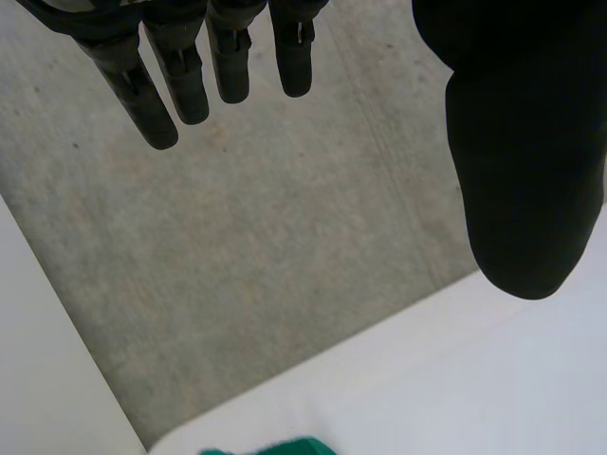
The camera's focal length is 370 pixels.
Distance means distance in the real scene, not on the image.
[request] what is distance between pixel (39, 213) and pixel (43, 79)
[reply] about 19.7 cm
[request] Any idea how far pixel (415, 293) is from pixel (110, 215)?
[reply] about 52.2 cm
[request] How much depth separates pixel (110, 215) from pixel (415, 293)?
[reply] about 9.4 cm
